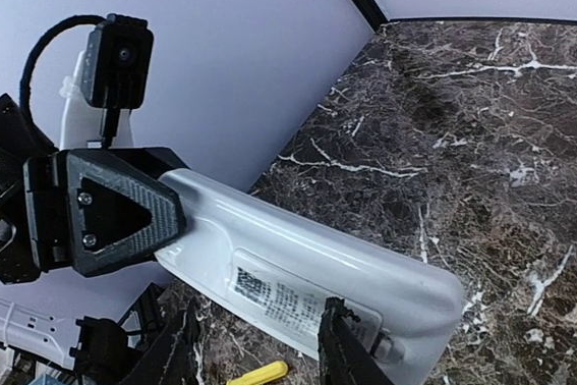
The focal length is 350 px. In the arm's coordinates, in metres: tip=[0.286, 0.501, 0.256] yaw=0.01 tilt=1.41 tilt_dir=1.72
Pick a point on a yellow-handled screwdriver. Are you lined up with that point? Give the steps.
Yellow-handled screwdriver: at (276, 371)
Spot straight below the gripper: (300, 343)
Gap right in the image ≈ -0.172 m
Gap up in the image ≈ 0.068 m (as if seen from straight overhead; perspective puts the point's pixel below the landing spot)
Image right, in the arm's axes = (cos(yaw), sin(yaw)) = (cos(0.01), sin(0.01)) = (1.000, 0.010)
Image up, in the arm's axes = (-sin(yaw), cos(yaw)) = (-0.010, 1.000)
Move = gap right × image right + gap up × image up = -0.172 × (1.000, 0.010) + 0.068 × (-0.010, 1.000) = (-0.173, 0.066) m
Target = tip + move = (0.286, 0.501) + (-0.173, 0.066) = (0.113, 0.567) m
Distance to move = √((-0.173)² + 0.066²) = 0.185 m
Lined up (within 0.02 m)? 0.185 ≥ 0.02, so no
